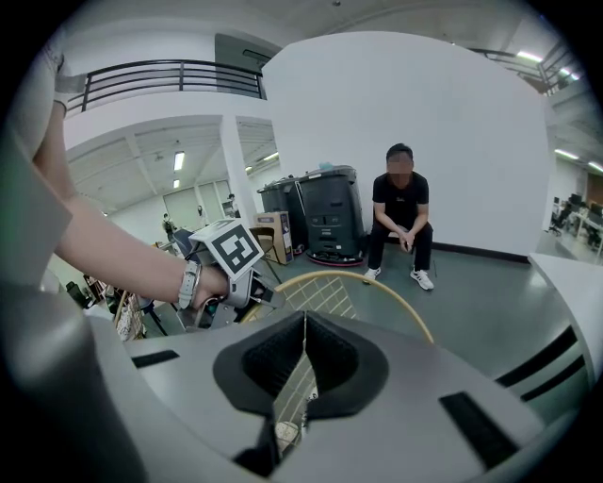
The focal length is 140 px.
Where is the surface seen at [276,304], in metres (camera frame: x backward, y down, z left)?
(-0.246, 0.114, 0.052)

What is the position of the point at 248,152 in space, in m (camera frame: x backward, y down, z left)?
(-4.054, -2.945, 1.857)

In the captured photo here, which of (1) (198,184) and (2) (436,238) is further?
(1) (198,184)

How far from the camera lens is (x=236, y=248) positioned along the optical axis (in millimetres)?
176

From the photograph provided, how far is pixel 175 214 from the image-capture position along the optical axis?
370.6cm

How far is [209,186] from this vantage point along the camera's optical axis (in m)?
4.094

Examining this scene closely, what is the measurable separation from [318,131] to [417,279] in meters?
2.302

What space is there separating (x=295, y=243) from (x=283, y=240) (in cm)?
33.6

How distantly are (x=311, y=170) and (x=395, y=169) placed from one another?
5.266 ft

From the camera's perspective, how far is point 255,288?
21.6 cm

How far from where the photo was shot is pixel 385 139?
4.492 ft

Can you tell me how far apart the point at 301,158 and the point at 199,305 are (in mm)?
2567

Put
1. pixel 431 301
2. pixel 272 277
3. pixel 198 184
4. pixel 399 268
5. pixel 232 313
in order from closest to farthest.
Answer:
pixel 232 313 < pixel 431 301 < pixel 399 268 < pixel 272 277 < pixel 198 184

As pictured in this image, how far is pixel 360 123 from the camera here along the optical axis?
4.760ft

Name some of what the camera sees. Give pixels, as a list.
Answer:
- mesh (320, 294)

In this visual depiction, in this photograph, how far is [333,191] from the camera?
1.319m

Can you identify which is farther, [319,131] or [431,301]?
[319,131]

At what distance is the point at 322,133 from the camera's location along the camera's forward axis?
1.816 meters
